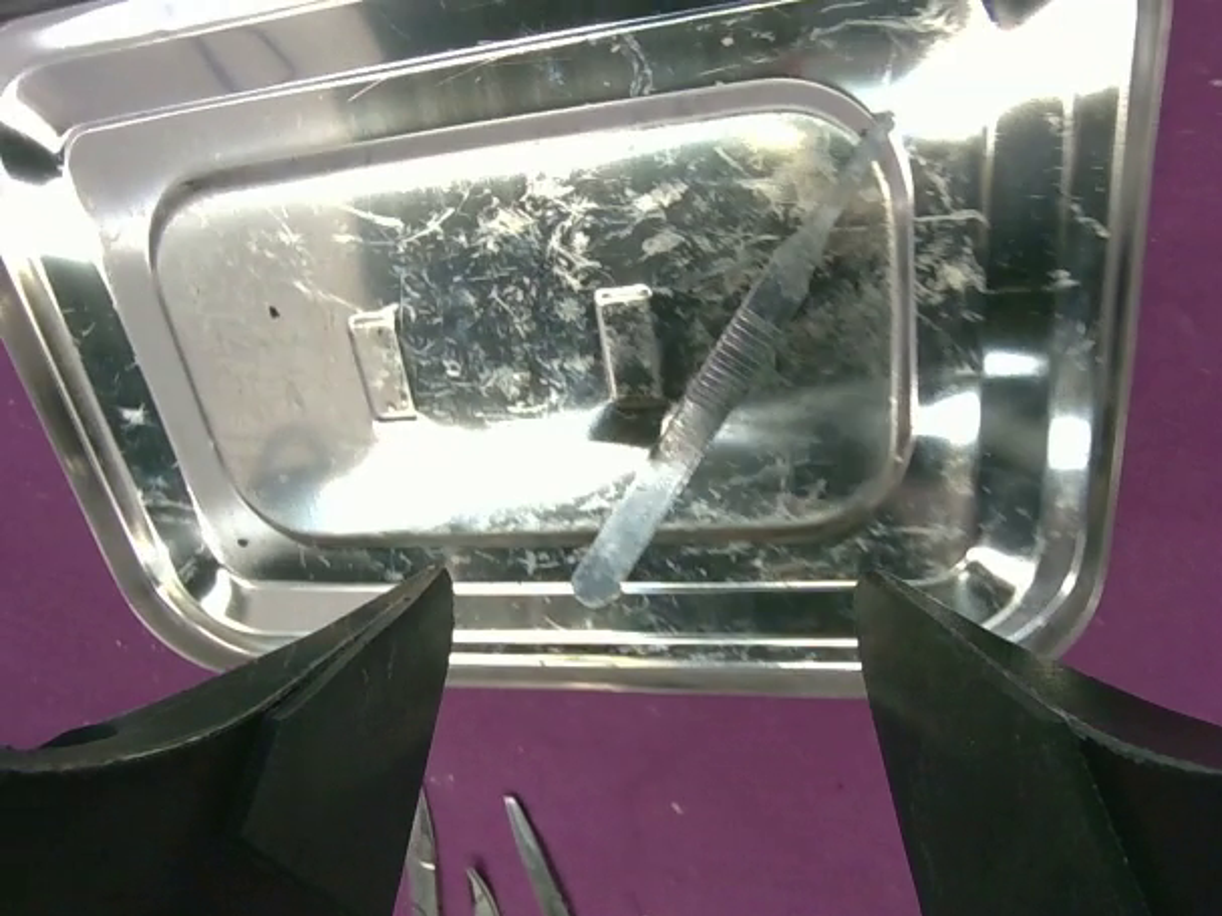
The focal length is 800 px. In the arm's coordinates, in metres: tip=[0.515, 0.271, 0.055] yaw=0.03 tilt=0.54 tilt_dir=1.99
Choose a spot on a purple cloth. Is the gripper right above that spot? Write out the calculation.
Purple cloth: at (717, 830)
Spot straight below the gripper: (689, 514)
Gap right in the image ≈ 0.008 m
Gap up in the image ≈ -0.100 m
Image right, in the arm's axes = (cos(yaw), sin(yaw)) = (cos(0.03), sin(0.03)) = (1.000, 0.030)
Image up, in the arm's axes = (-sin(yaw), cos(yaw)) = (-0.030, 1.000)
Move = gap right * image right + gap up * image up = 0.008 * (1.000, 0.030) + (-0.100) * (-0.030, 1.000) = (0.011, -0.100) m
Target = tip + move = (0.515, 0.271) + (0.011, -0.100) = (0.526, 0.171) m
Length of the move = sqrt(0.011^2 + (-0.100)^2) = 0.101 m
Lined up (within 0.02 m)? 0.101 >= 0.02, so no
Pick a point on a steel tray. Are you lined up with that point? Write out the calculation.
Steel tray: at (373, 280)
Spot straight below the gripper: (689, 514)
Gap right in the image ≈ -0.070 m
Gap up in the image ≈ 0.051 m
Image right, in the arm's axes = (cos(yaw), sin(yaw)) = (cos(0.03), sin(0.03)) = (1.000, 0.030)
Image up, in the arm's axes = (-sin(yaw), cos(yaw)) = (-0.030, 1.000)
Move = gap right * image right + gap up * image up = -0.070 * (1.000, 0.030) + 0.051 * (-0.030, 1.000) = (-0.072, 0.049) m
Target = tip + move = (0.515, 0.271) + (-0.072, 0.049) = (0.443, 0.320) m
Length of the move = sqrt((-0.072)^2 + 0.049^2) = 0.087 m
Lined up (within 0.02 m)? 0.087 >= 0.02, so no
